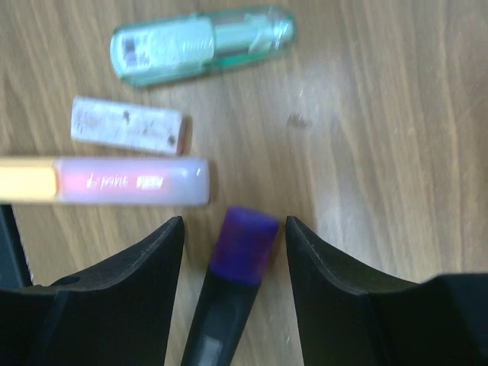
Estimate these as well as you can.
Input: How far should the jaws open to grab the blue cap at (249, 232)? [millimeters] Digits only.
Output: 26
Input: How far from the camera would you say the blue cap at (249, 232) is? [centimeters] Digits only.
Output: 13.9
